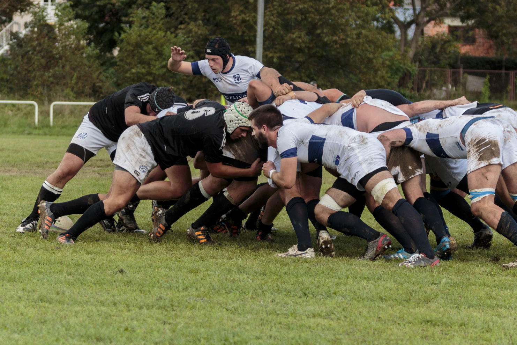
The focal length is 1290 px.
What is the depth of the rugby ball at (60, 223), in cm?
1349.2
